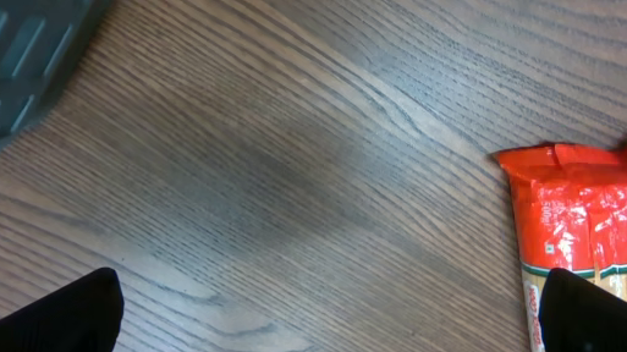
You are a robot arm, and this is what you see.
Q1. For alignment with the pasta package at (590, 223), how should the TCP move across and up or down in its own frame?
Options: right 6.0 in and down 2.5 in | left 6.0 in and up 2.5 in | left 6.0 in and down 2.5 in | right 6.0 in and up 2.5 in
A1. right 6.0 in and down 2.5 in

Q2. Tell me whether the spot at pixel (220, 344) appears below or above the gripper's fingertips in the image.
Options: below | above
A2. below

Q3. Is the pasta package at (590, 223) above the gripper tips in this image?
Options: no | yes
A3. yes

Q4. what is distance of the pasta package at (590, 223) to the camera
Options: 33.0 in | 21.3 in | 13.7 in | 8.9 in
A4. 8.9 in

